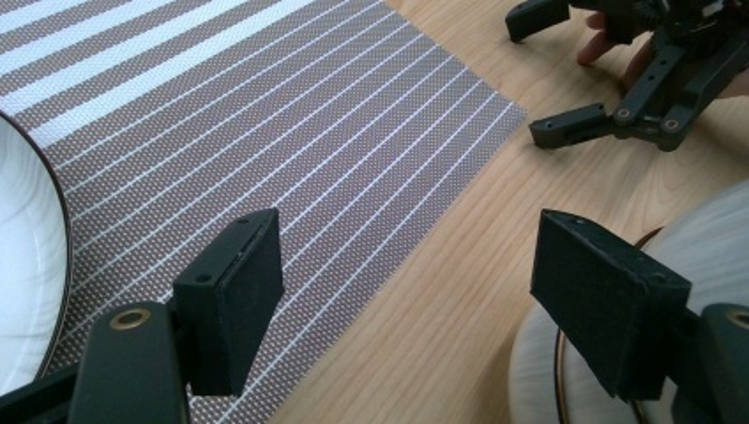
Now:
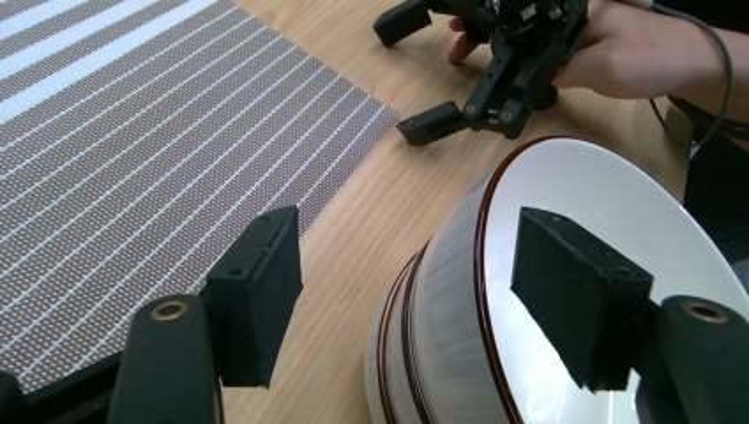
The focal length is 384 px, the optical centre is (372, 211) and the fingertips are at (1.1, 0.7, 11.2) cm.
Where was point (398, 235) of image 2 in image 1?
[524, 243]
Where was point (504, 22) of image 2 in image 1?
[676, 18]
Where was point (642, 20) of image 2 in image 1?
out of view
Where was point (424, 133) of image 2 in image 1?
[560, 136]
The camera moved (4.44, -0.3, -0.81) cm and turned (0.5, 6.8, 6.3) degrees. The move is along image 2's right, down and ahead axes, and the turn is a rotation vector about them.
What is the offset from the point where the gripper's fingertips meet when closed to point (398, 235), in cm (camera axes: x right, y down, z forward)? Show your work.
Same point in image 1: (524, 243)
Lens distortion: small
Corrected for the turn = (524, 243) rotated by (-0.5, -6.8, -6.3) degrees = (476, 231)
Parallax in x = 476 - 398 = 78 px
Pixels from centre = 476 - 372 = 104 px
Depth = (focal length · move right - pixels from centre · move ahead) / parallax = (384 · 4.44 - 104 · (-0.81)) / 78 = (1704.96 - (-84.24)) / 78 = 1789.2 / 78 = 22.9 cm
Right of the camera = (x - centre x) · depth / focal length = (398 - 372) · 22.9 / 384 = 1.6 cm
Down from the camera = (y - centre y) · depth / focal length = (235 - 211) · 22.9 / 384 = 1.4 cm
From the fingertips = (right, down, depth) - fingertips = (1.6, 1.4, 22.9) - (1.1, 0.7, 11.2) = (0.5, 0.7, 11.7) cm
Between the fingers? no
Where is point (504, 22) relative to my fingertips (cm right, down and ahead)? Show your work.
Same point in image 1: (676, 18)
Lens distortion: small
Corrected for the turn = (676, 18) rotated by (-0.5, -6.8, -6.3) degrees = (587, 10)
Parallax in x = 587 - 504 = 83 px
Pixels from centre = 587 - 372 = 215 px
Depth = (focal length · move right - pixels from centre · move ahead) / parallax = (384 · 4.44 - 215 · (-0.81)) / 83 = (1704.96 - (-174.15)) / 83 = 1879.11 / 83 = 22.6 cm
Right of the camera = (x - centre x) · depth / focal length = (504 - 372) · 22.6 / 384 = 7.8 cm
Down from the camera = (y - centre y) · depth / focal length = (22 - 211) · 22.6 / 384 = -11.1 cm
From the fingertips = (right, down, depth) - fingertips = (7.8, -11.1, 22.6) - (1.1, 0.7, 11.2) = (6.7, -11.8, 11.4) cm
Between the fingers? no
